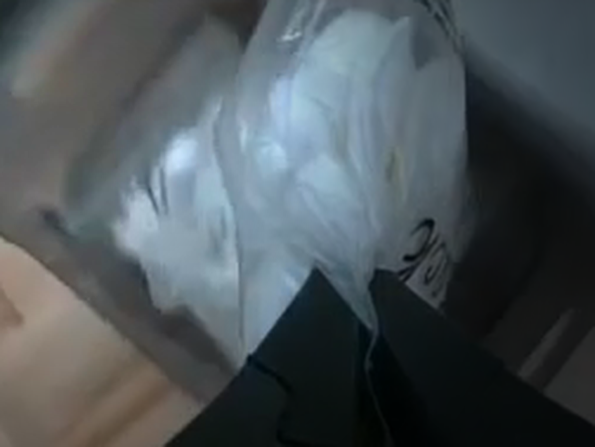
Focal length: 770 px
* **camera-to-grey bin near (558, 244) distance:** 281 mm
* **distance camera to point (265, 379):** 73 mm
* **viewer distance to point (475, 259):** 289 mm
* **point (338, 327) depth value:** 86 mm
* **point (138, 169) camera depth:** 303 mm
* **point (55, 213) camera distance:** 308 mm
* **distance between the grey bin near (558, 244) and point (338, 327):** 215 mm
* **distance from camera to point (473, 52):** 306 mm
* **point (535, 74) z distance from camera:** 302 mm
